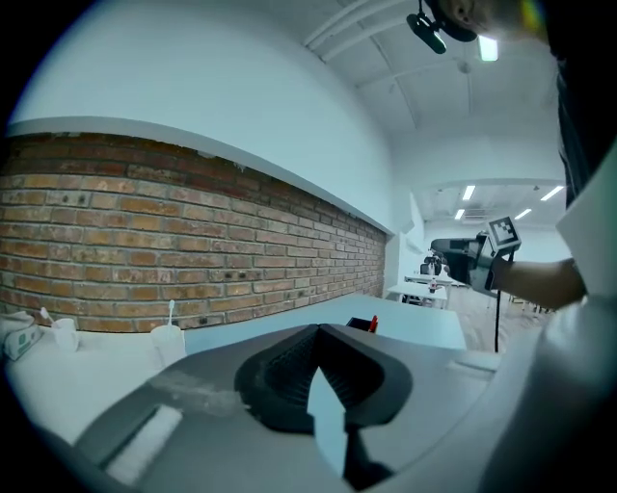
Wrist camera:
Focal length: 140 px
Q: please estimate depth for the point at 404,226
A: Its depth is about 1.62 metres.
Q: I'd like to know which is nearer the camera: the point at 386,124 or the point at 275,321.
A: I'd say the point at 275,321.
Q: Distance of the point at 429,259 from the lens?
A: About 2.60 metres from the camera.
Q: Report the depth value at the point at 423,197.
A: The depth is 2.91 metres.
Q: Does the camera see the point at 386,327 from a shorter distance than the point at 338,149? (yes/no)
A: Yes.
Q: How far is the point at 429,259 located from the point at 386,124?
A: approx 2.69 metres
